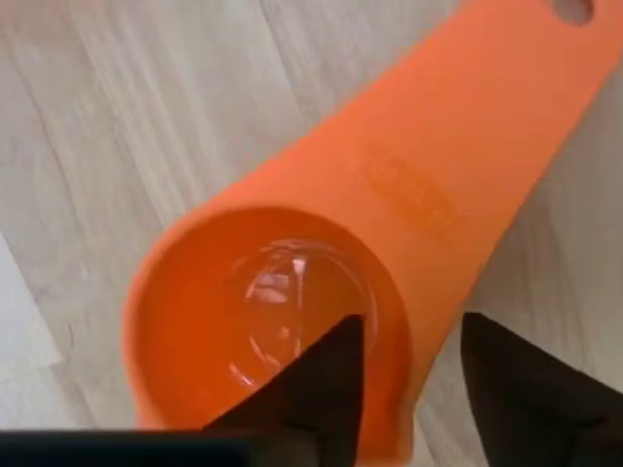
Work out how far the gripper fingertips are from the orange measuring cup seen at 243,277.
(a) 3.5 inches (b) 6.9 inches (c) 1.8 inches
(c) 1.8 inches
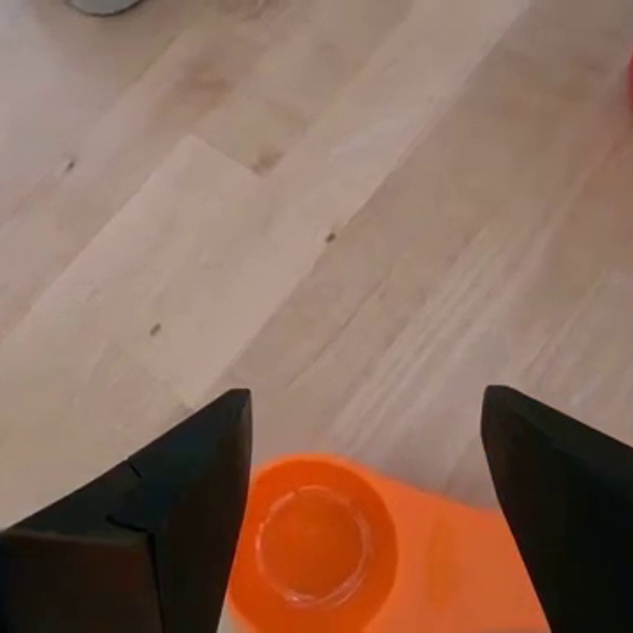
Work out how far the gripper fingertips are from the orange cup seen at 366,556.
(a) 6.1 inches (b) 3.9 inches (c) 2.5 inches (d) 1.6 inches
(b) 3.9 inches
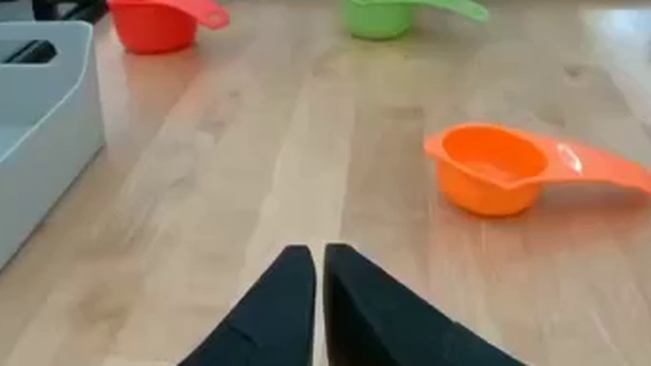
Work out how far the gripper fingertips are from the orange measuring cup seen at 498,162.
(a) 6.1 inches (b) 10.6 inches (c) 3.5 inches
(b) 10.6 inches
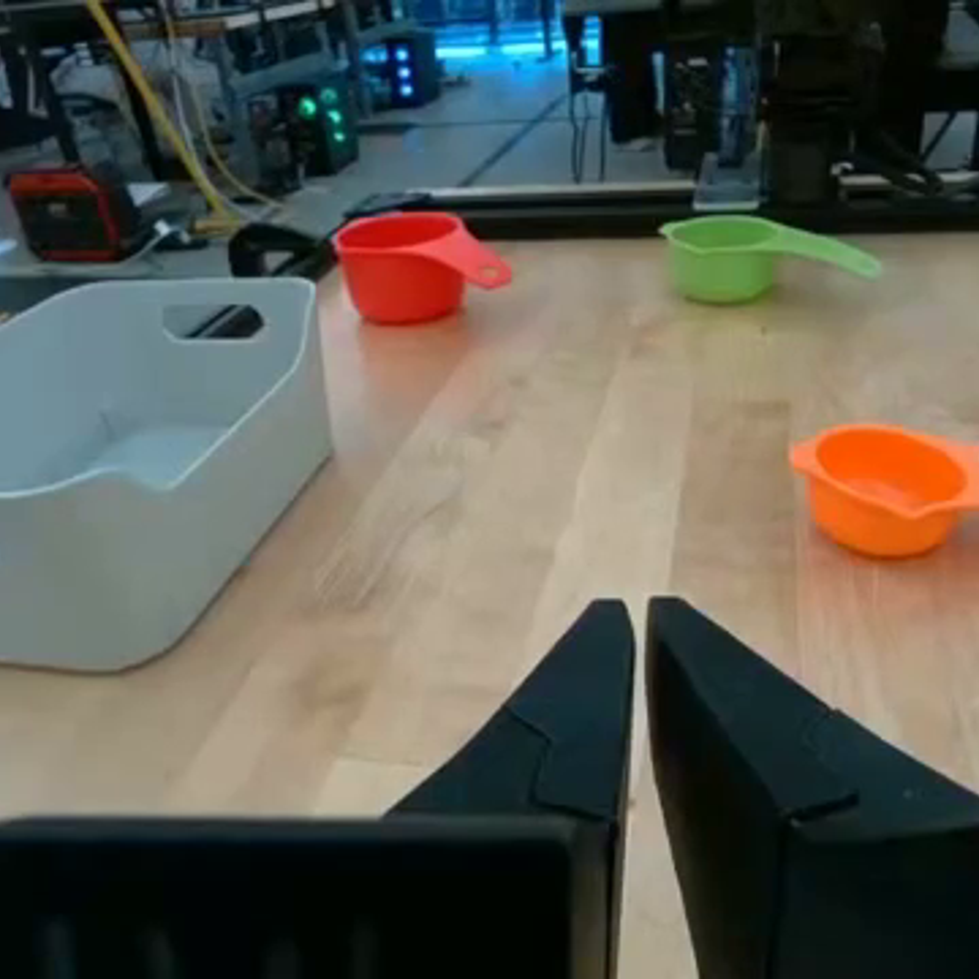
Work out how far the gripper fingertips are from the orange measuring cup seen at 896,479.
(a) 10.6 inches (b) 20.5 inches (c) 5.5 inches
(a) 10.6 inches
